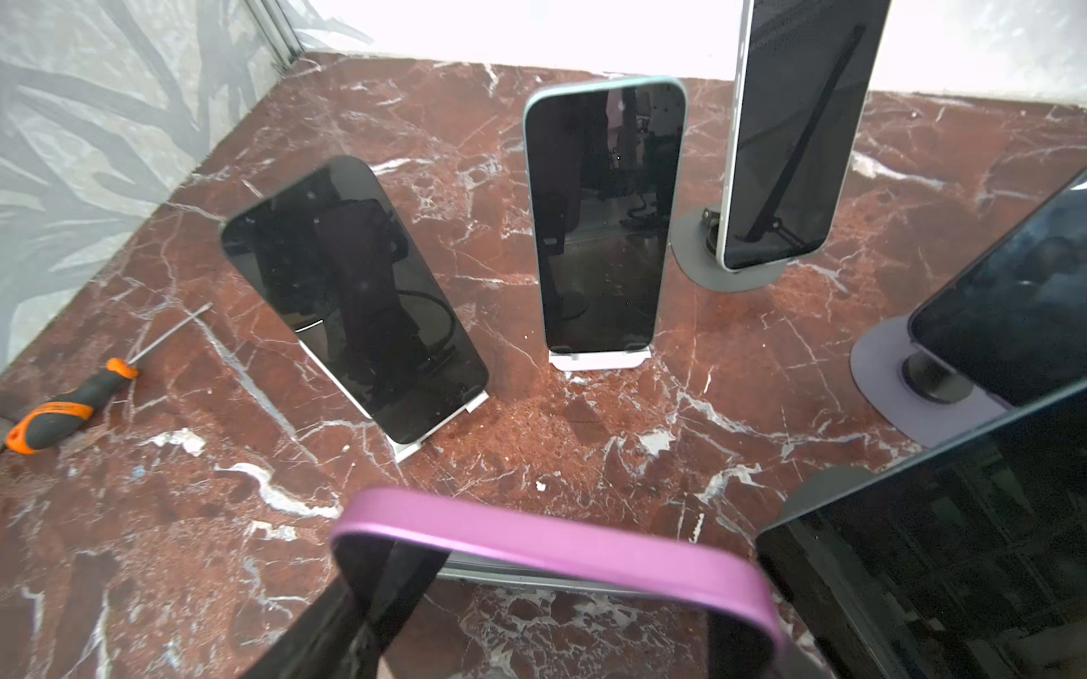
If this photo were rotated 90 degrees clockwise, would the marble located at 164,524 end up nearer the top or bottom? top
After turning this image 90 degrees to the left, is the marble in the bottom or top half? bottom
With a horizontal ruler's zero at the left edge of the photo, which has the smaller reading, the dark phone located at 322,248 or the pink-rimmed phone located at 507,536? the dark phone
